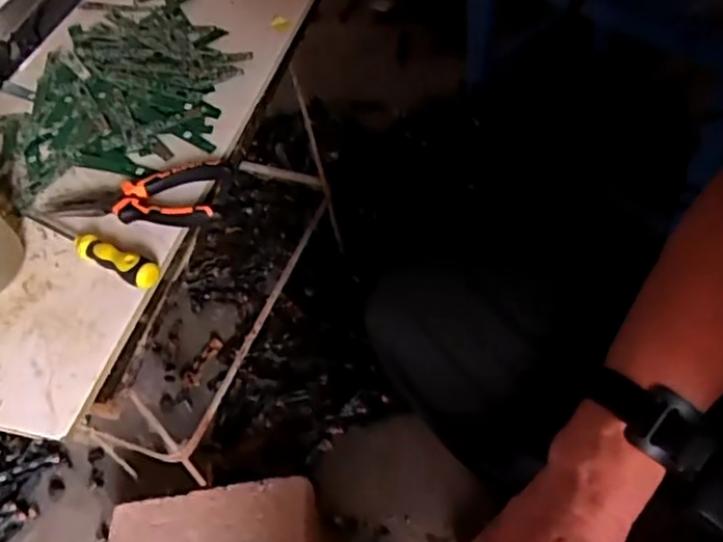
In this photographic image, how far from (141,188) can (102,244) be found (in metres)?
0.062

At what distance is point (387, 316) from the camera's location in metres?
0.508

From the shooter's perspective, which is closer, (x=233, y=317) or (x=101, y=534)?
(x=101, y=534)

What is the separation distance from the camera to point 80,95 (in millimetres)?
635

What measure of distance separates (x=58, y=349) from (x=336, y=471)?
448 mm

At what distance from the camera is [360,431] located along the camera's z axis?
2.868ft

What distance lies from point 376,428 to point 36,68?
0.577 metres

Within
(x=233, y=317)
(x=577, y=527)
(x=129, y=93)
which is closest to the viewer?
(x=577, y=527)

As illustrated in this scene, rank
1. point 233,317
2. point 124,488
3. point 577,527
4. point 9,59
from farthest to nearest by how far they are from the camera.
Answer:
1. point 233,317
2. point 124,488
3. point 9,59
4. point 577,527

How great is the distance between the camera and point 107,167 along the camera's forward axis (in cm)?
59.1

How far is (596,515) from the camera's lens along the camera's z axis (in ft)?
1.200

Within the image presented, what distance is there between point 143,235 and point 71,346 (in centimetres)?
10.5

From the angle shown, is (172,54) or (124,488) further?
(124,488)

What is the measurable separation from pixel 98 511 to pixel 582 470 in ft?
2.276

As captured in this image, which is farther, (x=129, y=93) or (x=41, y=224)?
(x=129, y=93)

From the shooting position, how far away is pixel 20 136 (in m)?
0.628

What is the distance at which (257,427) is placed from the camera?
909mm

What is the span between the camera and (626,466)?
0.369 m

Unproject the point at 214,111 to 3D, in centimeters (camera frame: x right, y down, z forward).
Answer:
(-13.6, -14.9, 61.7)

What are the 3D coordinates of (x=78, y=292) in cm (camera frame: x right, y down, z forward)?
(-21.2, 1.4, 51.4)

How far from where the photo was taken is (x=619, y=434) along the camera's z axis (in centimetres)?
37.1

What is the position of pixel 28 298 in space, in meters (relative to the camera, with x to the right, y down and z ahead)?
(-0.252, 0.019, 0.518)

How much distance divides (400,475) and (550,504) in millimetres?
484
